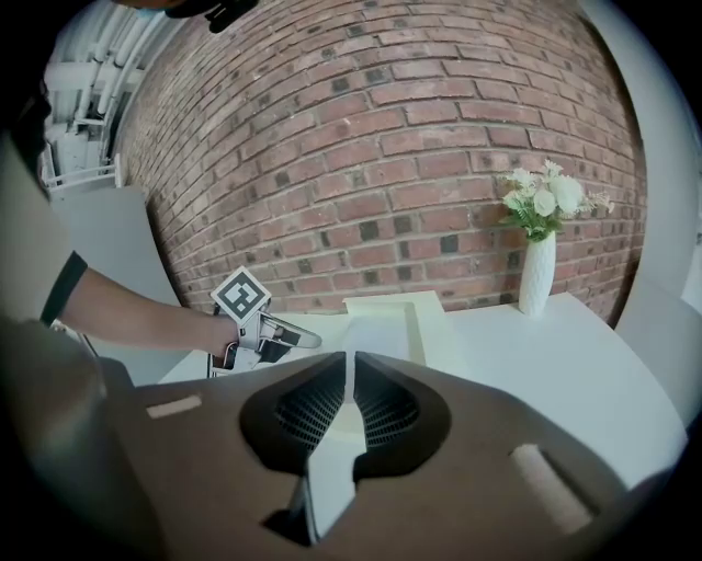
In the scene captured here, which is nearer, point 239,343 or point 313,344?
point 239,343

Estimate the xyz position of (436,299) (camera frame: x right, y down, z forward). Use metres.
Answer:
(0.198, 0.058, 0.356)

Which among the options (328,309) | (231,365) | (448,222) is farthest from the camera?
(328,309)

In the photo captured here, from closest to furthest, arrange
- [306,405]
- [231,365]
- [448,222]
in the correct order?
[306,405], [231,365], [448,222]

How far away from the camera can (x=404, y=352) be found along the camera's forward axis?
0.311 m

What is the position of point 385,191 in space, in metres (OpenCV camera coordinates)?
(0.075, -0.180, 0.330)

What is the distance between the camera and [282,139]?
1.049 ft

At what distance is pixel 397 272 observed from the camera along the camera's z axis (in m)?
0.398

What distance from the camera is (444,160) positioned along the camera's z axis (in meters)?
0.277

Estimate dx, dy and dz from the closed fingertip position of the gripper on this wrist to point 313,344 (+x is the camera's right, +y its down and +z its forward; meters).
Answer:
(-0.062, 0.077, 0.183)

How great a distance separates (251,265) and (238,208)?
7.19 inches

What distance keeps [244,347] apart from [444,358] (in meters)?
0.302

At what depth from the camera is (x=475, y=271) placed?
13.83 inches

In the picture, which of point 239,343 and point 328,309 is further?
point 328,309

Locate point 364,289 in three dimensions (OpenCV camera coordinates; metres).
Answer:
(0.038, 0.040, 0.436)

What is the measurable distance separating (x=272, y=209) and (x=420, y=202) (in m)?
0.366

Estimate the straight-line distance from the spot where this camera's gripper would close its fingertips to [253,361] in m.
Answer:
0.206

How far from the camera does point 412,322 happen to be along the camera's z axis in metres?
0.336

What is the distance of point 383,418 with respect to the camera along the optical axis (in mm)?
69

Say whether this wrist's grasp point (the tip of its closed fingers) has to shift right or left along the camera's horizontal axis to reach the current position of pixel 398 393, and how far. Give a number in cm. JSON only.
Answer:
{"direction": "right", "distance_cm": 2.8}

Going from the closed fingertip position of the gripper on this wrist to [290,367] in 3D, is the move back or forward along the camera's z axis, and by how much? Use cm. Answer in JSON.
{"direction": "back", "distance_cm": 2.9}

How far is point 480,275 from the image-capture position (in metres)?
0.351

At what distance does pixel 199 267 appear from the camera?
0.567 metres

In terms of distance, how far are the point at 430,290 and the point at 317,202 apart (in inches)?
13.96

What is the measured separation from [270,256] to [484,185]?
22.67 inches

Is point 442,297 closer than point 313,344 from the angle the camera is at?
No

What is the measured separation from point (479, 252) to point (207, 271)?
3.037 ft
